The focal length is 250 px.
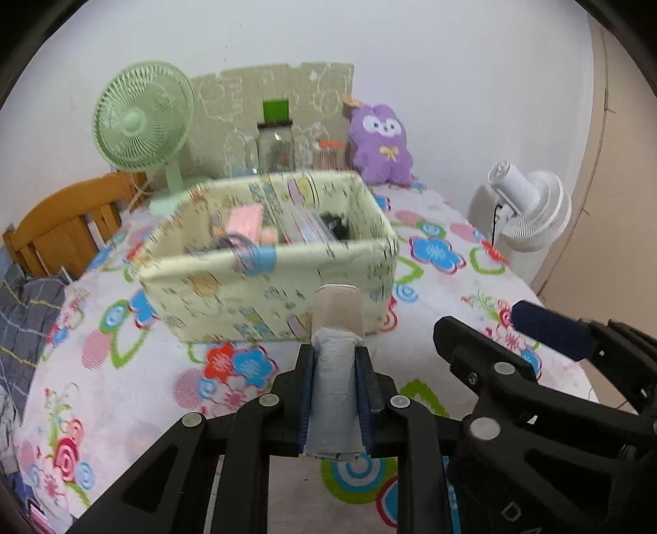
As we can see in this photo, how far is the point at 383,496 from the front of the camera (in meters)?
0.12

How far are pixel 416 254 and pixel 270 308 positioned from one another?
21.6 cm

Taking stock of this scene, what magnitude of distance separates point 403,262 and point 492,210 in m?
0.73

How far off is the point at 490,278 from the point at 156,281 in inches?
14.27

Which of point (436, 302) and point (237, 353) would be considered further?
point (436, 302)

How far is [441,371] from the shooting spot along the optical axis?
7.76 inches

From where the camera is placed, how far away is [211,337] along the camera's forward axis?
199 millimetres

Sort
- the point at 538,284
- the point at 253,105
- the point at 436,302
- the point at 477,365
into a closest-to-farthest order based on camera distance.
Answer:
the point at 477,365, the point at 436,302, the point at 253,105, the point at 538,284

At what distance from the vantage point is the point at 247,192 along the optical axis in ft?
0.86

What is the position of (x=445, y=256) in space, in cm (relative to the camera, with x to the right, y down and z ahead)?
(15.6, -4.2, 31.9)

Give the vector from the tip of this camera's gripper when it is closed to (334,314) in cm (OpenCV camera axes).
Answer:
(0.2, -2.0, 0.2)

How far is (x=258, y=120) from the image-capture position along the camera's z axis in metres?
0.49

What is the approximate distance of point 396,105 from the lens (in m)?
0.51

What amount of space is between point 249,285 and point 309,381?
9.4cm

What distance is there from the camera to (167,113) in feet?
0.91

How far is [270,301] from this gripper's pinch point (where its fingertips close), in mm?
70

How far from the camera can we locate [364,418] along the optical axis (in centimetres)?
7.9

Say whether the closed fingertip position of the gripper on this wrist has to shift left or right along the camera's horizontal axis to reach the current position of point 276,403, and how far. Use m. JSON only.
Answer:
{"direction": "left", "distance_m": 0.018}

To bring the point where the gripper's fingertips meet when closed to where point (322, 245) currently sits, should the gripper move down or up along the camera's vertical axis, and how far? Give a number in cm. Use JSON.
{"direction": "up", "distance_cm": 6.1}

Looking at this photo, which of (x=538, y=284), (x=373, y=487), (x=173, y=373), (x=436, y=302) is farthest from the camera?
(x=538, y=284)

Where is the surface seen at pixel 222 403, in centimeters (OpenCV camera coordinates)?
(-8.7, 9.3, 17.3)

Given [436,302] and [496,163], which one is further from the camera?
[496,163]

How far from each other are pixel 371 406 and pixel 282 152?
483 millimetres

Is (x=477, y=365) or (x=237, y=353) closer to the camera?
(x=477, y=365)

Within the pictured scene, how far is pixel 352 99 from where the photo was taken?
0.48 meters

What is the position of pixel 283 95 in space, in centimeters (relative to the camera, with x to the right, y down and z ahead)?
(-11.3, -45.1, 46.3)

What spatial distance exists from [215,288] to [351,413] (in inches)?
4.78
